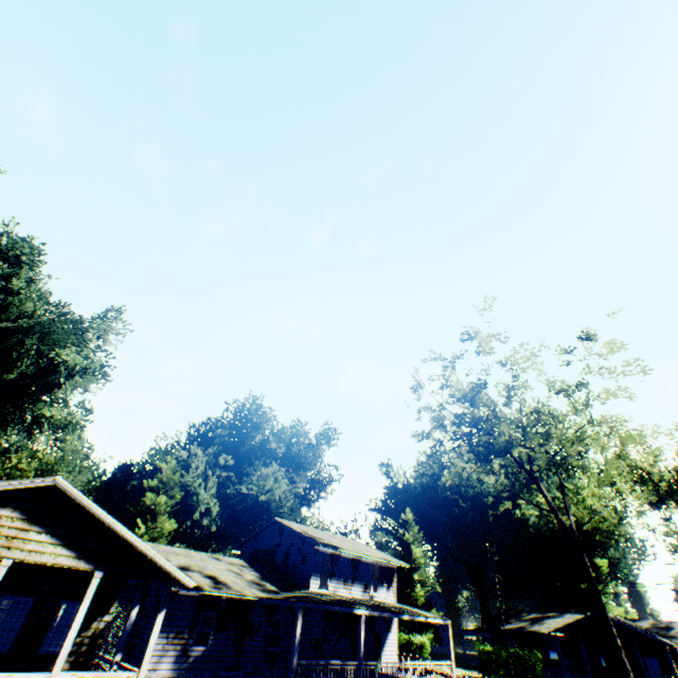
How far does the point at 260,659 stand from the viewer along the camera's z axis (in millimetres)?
20219

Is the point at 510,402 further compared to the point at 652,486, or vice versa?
the point at 652,486

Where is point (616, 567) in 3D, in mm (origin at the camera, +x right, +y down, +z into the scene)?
(53883, 44405, 65938)

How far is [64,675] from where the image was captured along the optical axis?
385 inches

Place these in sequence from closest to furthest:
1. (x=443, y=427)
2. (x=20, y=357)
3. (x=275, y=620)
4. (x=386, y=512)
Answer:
(x=275, y=620) → (x=443, y=427) → (x=20, y=357) → (x=386, y=512)

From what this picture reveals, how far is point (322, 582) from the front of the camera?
25500 mm

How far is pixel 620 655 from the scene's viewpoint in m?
18.3

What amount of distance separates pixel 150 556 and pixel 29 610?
6.09m

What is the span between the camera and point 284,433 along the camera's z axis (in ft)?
169

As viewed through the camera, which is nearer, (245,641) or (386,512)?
(245,641)

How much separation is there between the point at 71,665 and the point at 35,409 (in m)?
30.6

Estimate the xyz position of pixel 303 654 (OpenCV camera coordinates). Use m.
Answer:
(-2.32, 20.58, 22.14)

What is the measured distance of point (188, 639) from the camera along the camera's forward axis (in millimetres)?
18141

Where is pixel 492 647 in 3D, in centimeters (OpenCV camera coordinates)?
(1693, 3416, 3750)

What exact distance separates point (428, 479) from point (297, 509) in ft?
128

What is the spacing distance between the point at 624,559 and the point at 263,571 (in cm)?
7684

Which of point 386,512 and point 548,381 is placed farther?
point 386,512

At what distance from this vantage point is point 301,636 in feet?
73.9

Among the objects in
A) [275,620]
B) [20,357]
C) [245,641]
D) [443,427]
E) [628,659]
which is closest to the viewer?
[245,641]

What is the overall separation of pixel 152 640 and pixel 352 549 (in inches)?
754

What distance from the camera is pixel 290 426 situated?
5662 cm

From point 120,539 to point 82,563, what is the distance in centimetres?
114

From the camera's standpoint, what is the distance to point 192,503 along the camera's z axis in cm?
3756
